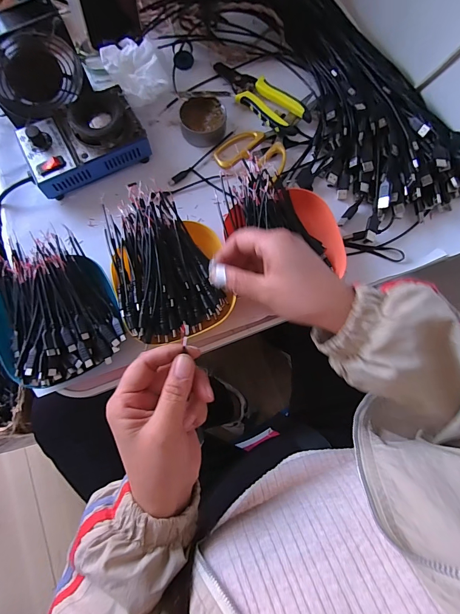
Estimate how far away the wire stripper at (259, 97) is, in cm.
49.1
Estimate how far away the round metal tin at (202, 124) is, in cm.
47.2
